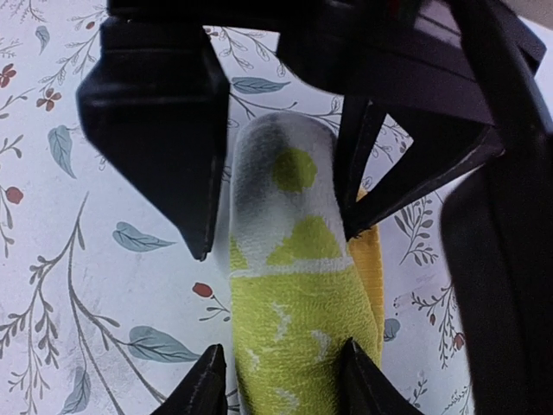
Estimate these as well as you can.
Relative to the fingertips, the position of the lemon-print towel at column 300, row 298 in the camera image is higher.
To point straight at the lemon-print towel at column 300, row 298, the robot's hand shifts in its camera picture up.
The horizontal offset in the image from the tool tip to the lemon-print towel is 5 millimeters right.
